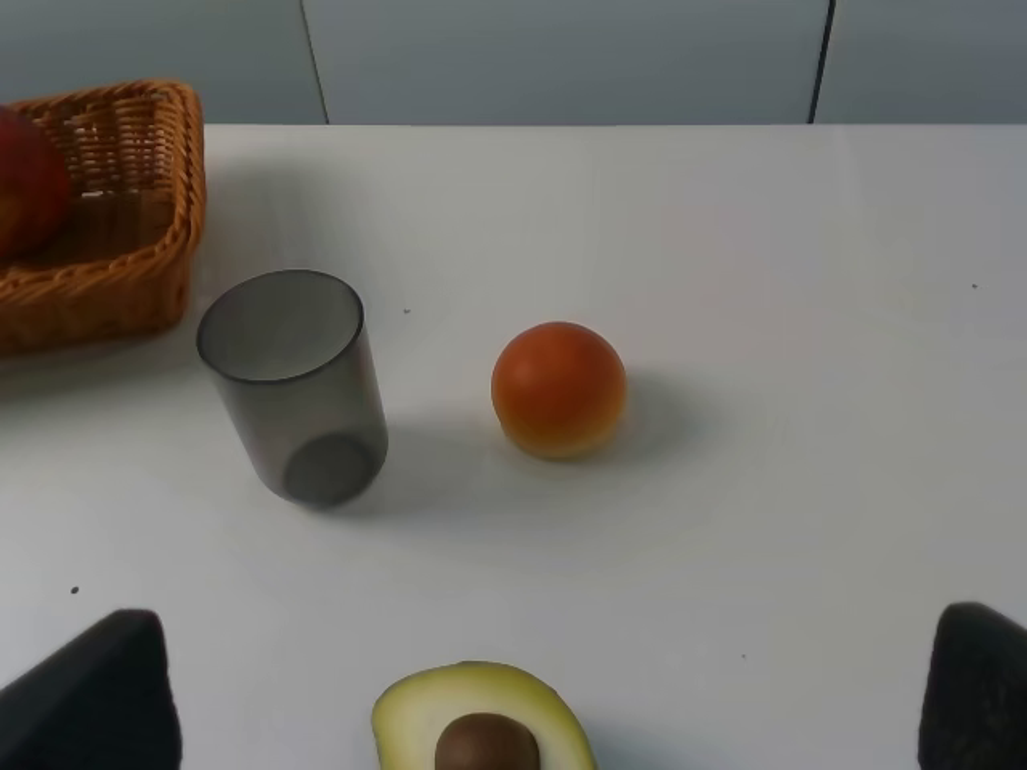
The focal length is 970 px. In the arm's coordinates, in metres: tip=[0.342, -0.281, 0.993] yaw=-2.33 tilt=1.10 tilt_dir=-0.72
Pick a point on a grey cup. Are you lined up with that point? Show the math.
Grey cup: at (297, 385)
Spot straight below the gripper: below the image
Offset right in the image ≈ -0.094 m
Offset up in the image ≈ 0.195 m
Image right, in the arm's axes = (cos(yaw), sin(yaw)) = (cos(-2.33), sin(-2.33)) = (-0.688, -0.725)
Image up, in the arm's axes = (-sin(yaw), cos(yaw)) = (0.725, -0.688)
Move = offset right · image right + offset up · image up = -0.094 · (-0.688, -0.725) + 0.195 · (0.725, -0.688) = (0.206, -0.066) m
Target = tip + move = (0.342, -0.281) + (0.206, -0.066) = (0.548, -0.347) m
Length of the move = √(0.206² + (-0.066)²) = 0.216 m
Lined up (within 0.02 m)? 0.216 ≥ 0.02, so no
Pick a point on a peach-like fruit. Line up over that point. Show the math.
Peach-like fruit: at (557, 389)
Spot straight below the gripper: below the image
Offset right in the image ≈ 0.008 m
Offset up in the image ≈ 0.227 m
Image right, in the arm's axes = (cos(yaw), sin(yaw)) = (cos(-2.33), sin(-2.33)) = (-0.688, -0.725)
Image up, in the arm's axes = (-sin(yaw), cos(yaw)) = (0.725, -0.688)
Move = offset right · image right + offset up · image up = 0.008 · (-0.688, -0.725) + 0.227 · (0.725, -0.688) = (0.159, -0.162) m
Target = tip + move = (0.342, -0.281) + (0.159, -0.162) = (0.501, -0.443) m
Length of the move = √(0.159² + (-0.162)²) = 0.227 m
Lined up before the move (within 0.02 m)? 0.227 ≥ 0.02, so no
